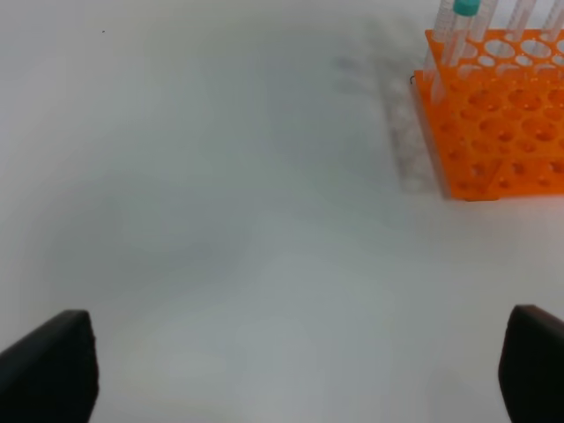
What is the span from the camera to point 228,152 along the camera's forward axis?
1.521 feet

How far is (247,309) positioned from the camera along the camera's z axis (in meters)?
0.374

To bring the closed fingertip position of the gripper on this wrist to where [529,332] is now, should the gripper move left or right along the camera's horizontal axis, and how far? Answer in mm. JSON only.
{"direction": "right", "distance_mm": 47}

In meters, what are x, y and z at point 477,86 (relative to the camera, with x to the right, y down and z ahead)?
(0.156, -0.105, 0.441)

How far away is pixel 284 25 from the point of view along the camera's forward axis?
0.580 meters

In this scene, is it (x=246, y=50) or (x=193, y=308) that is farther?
(x=246, y=50)

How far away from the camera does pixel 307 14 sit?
1.951ft

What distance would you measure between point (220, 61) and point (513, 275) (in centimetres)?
33.6

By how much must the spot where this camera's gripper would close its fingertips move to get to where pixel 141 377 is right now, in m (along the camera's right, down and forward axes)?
(-0.096, 0.074, 0.219)

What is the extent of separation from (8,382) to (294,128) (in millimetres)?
413

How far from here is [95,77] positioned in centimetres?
51.4

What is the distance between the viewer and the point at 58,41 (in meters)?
0.544

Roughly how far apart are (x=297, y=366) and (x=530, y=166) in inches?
9.50

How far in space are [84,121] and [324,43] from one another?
0.254 m

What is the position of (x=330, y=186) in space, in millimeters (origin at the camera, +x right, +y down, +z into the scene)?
(36, -24, 445)

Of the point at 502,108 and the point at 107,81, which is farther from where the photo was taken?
the point at 107,81

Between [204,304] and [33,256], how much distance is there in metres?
0.132

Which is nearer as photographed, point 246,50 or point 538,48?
point 538,48

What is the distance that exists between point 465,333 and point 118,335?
9.29 inches

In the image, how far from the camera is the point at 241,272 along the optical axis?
15.43 inches

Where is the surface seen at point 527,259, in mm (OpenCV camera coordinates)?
(182, 34, 409)

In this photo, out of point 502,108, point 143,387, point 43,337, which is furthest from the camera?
point 502,108

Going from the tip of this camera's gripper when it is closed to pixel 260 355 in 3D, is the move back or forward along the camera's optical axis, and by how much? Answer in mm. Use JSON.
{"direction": "forward", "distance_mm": 231}

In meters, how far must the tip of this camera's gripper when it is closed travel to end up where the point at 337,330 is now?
0.251

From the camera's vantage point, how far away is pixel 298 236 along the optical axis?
1.357 ft

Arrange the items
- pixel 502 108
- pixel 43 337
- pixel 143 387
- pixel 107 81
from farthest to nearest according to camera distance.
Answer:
pixel 107 81 > pixel 502 108 > pixel 143 387 > pixel 43 337

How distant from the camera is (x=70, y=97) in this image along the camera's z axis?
496mm
